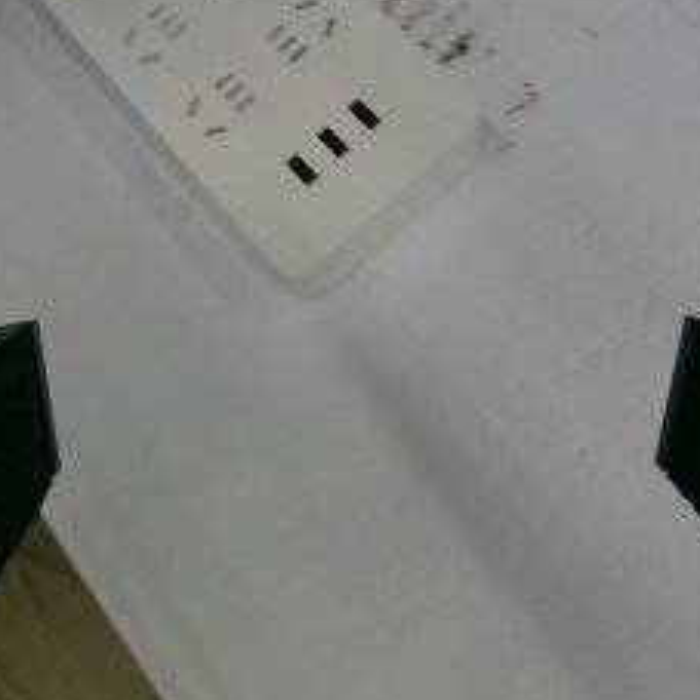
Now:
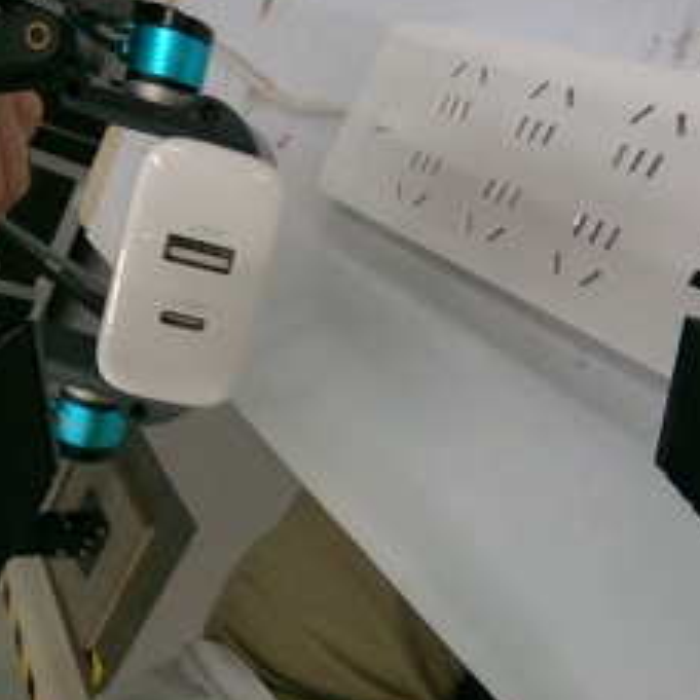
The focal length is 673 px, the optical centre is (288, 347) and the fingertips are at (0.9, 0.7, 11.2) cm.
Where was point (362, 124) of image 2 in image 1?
out of view
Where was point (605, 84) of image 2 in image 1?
out of view
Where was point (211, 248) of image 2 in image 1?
out of view
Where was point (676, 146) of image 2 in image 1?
[319, 45]
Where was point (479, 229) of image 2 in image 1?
[136, 48]
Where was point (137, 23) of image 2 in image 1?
out of view
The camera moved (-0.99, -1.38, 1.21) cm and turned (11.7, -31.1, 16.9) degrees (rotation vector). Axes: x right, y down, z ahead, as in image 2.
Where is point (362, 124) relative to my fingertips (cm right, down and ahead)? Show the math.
Same point in image 1: out of view, so can't triangulate
Depth ≈ 31.0 cm
Right of the camera = (x − centre x) × depth ÷ focal length = (362 − 288) × 31.0 ÷ 673 = 3.4 cm
Down from the camera = (y − centre y) × depth ÷ focal length = (124 − 347) × 31.0 ÷ 673 = -10.3 cm
Offset = (right, down, depth) − fingertips = (3.4, -10.3, 31.0) − (0.9, 0.7, 11.2) = (2.5, -11.0, 19.8) cm
Is that point where the fingertips would close? no
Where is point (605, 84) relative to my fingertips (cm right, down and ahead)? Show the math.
Same point in image 1: out of view, so can't triangulate
Depth ≈ 22.7 cm
Right of the camera ≈ 10.8 cm
Down from the camera ≈ -9.0 cm
Offset = (right, down, depth) − fingertips = (10.8, -9.0, 22.7) − (0.9, 0.7, 11.2) = (9.9, -9.7, 11.5) cm
Is that point where the fingertips would close? no
